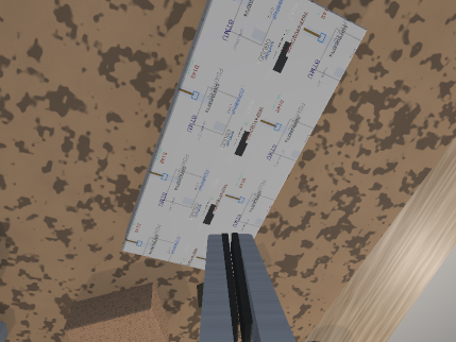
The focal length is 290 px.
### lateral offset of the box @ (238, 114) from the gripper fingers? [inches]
0.4 in to the right

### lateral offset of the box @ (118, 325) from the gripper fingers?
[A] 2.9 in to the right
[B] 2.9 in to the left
[B]

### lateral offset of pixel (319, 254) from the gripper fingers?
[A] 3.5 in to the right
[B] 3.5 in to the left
[A]

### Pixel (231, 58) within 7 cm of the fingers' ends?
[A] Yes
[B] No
[B]

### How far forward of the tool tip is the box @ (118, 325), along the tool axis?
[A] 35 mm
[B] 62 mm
[B]

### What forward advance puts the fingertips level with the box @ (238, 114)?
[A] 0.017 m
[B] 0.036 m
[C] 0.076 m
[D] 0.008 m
[C]

